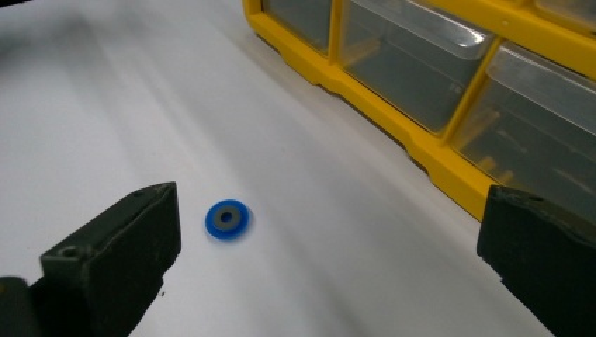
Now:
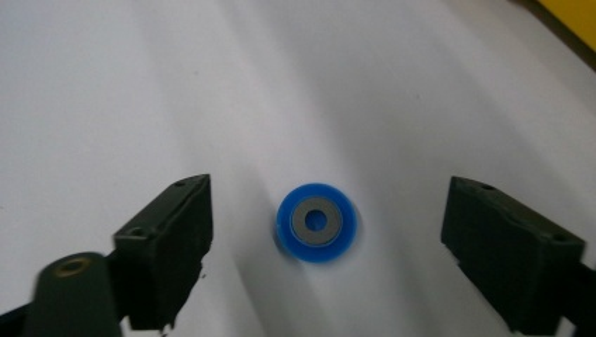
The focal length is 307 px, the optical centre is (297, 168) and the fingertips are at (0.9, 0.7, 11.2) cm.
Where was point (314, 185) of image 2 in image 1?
[225, 201]
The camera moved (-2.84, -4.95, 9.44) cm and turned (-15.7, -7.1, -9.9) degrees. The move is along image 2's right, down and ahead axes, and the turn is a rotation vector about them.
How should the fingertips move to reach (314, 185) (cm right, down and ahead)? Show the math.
Same point in image 1: (225, 201)
Lens distortion: small
Corrected for the turn = (225, 201) rotated by (15.7, 7.1, 9.9) degrees = (266, 107)
Shift in y = 107 - 185 = -78 px
Pixels from centre = 107 - 168 = -61 px
Depth = (focal length * move down - pixels from centre * move ahead) / shift = (307 * (-4.95) - (-61) * 9.44) / (-78) = (-1519.65 - (-575.84)) / (-78) = -943.81 / (-78) = 12.1 cm
Right of the camera = (x - centre x) * depth / focal length = (314 - 297) * 12.1 / 307 = 0.7 cm
Down from the camera = (y - centre y) * depth / focal length = (185 - 168) * 12.1 / 307 = 0.7 cm
Offset = (right, down, depth) - fingertips = (0.7, 0.7, 12.1) - (0.9, 0.7, 11.2) = (-0.2, 0.0, 0.9) cm
Would the fingertips close on that exact spot? maybe
